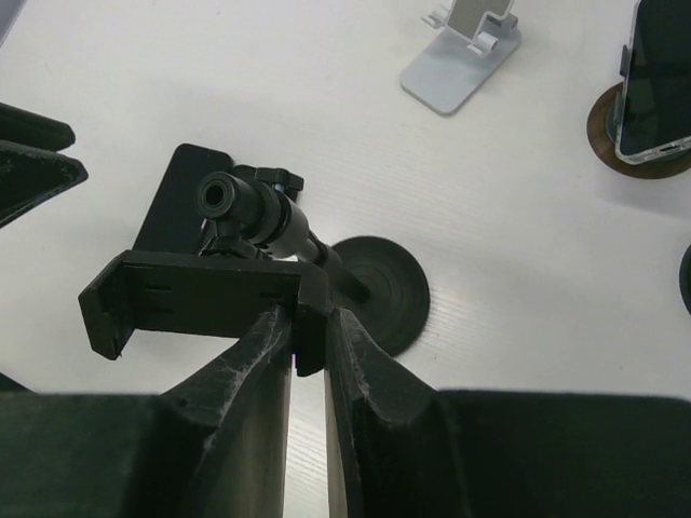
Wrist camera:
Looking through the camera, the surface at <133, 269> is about 14 cm away.
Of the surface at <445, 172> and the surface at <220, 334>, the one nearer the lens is the surface at <220, 334>.
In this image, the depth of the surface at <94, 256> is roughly 48 cm.
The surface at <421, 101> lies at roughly 45 cm from the camera.
